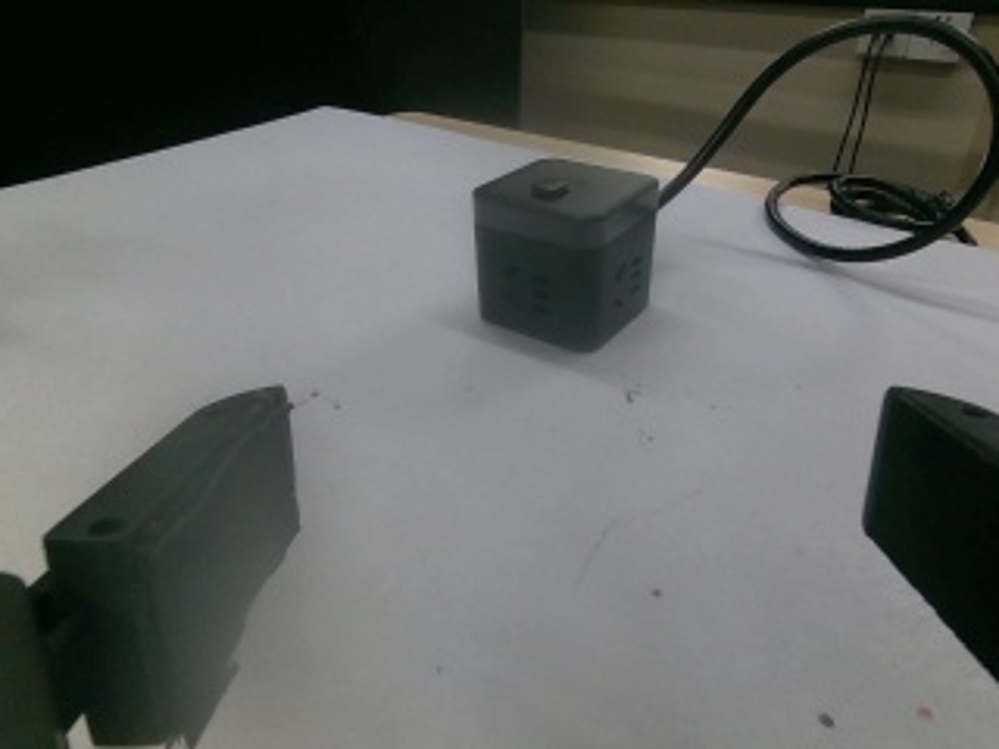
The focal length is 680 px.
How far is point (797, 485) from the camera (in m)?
0.208
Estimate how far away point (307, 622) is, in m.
0.170
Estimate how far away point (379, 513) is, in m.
0.202
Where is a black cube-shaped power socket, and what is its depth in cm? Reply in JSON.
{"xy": [560, 213], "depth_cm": 24.8}
